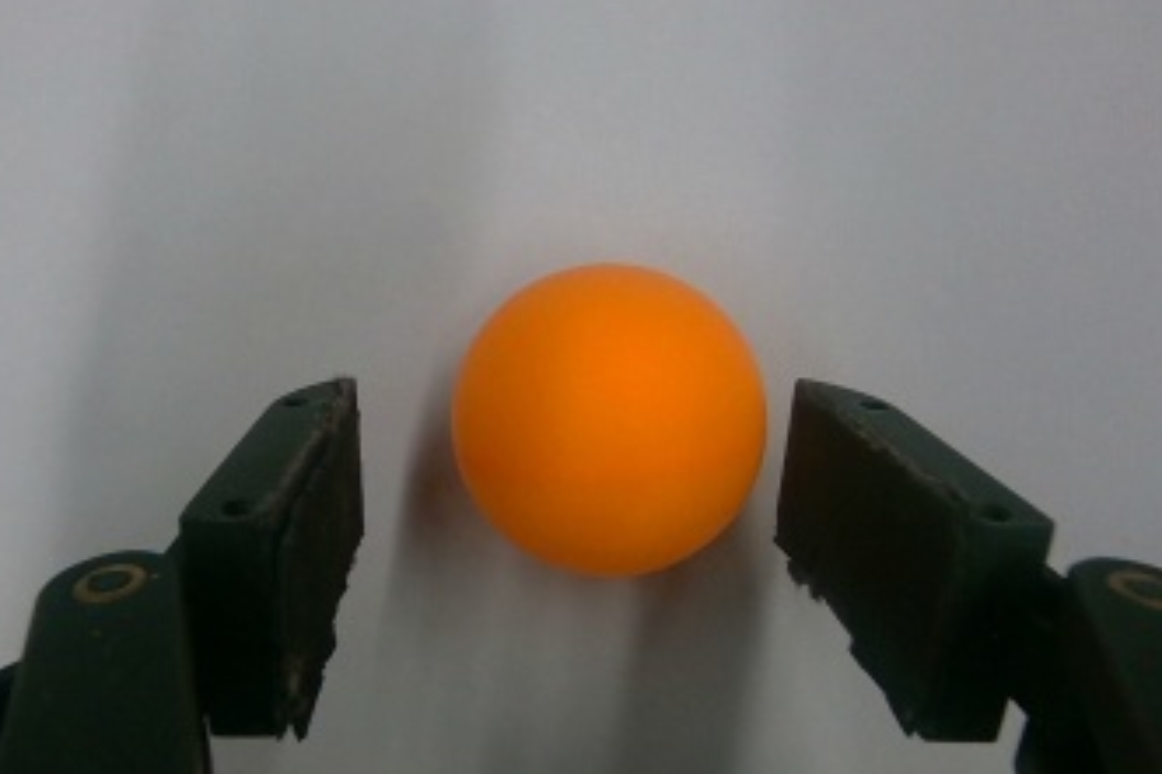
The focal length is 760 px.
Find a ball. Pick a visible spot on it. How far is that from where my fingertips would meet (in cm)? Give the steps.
Where the fingertips would meet: at (572, 436), depth ≈ 11.4 cm
Ball: at (610, 422), depth ≈ 8.8 cm
Ahead = object depth − fingertip depth = 8.8 − 11.4 = -2.6 cm
Right of the fingertips ≈ 0.2 cm
Down from the fingertips ≈ -0.3 cm
Distance = √(ahead² + right² + down²) = √((-2.6)² + 0.2² + (-0.3)²) = 2.6 cm
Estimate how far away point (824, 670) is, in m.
0.117
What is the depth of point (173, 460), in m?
0.129
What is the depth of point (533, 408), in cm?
9.0
